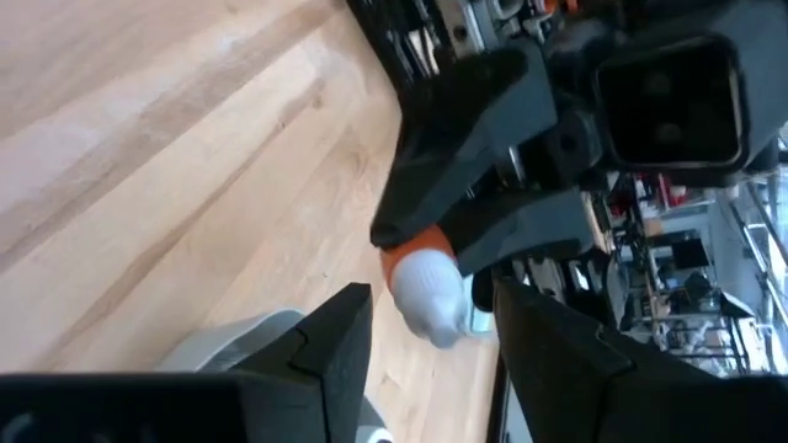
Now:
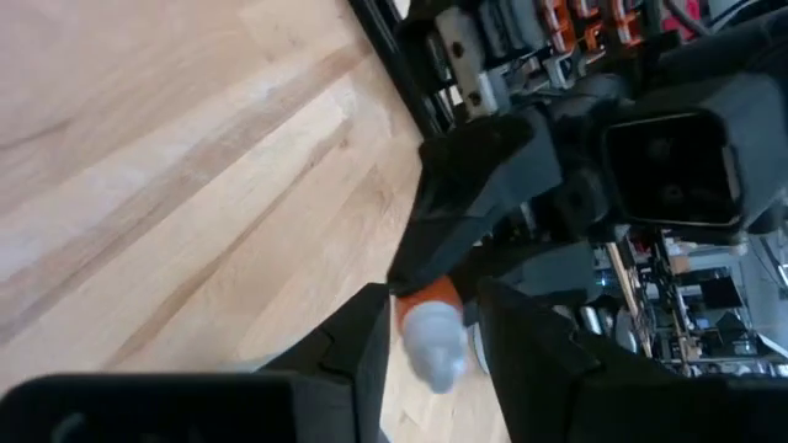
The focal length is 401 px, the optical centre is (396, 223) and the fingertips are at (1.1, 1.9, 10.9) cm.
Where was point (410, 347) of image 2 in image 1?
[403, 302]
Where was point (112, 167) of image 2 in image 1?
[59, 125]
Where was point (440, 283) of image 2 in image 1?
[430, 232]
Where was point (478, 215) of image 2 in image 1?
[468, 158]
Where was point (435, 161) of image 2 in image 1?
[416, 110]
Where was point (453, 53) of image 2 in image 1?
out of view
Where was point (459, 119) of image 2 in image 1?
[443, 62]
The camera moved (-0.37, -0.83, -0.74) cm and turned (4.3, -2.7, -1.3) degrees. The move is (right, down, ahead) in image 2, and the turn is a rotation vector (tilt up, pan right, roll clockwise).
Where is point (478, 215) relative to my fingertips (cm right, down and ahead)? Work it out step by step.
Match in image 1: (468, 158)
Lens distortion: small
With the camera's turn undone = (468, 158) rotated by (-4.3, 2.7, 1.3) degrees = (488, 190)
Shift in y = 190 - 215 = -25 px
Pixels from centre = 190 - 223 = -33 px
Depth = (focal length · move down - pixels from centre · move ahead) / shift = (401 · (-0.83) - (-33) · (-0.74)) / (-25) = (-332.83 - 24.42) / (-25) = -357.25 / (-25) = 14.3 cm
Right of the camera = (x - centre x) · depth / focal length = (478 - 396) · 14.3 / 401 = 2.9 cm
Down from the camera = (y - centre y) · depth / focal length = (215 - 223) · 14.3 / 401 = -0.3 cm
From the fingertips = (right, down, depth) - fingertips = (2.9, -0.3, 14.3) - (1.1, 1.9, 10.9) = (1.8, -2.2, 3.4) cm
Between the fingers? no
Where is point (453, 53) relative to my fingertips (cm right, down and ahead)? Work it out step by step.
Match in image 1: out of view, so can't triangulate
Depth ≈ 15.8 cm
Right of the camera = (x - centre x) · depth / focal length = (453 - 396) · 15.8 / 401 = 2.2 cm
Down from the camera = (y - centre y) · depth / focal length = (53 - 223) · 15.8 / 401 = -6.7 cm
From the fingertips = (right, down, depth) - fingertips = (2.2, -6.7, 15.8) - (1.1, 1.9, 10.9) = (1.1, -8.6, 4.9) cm
Between the fingers? no
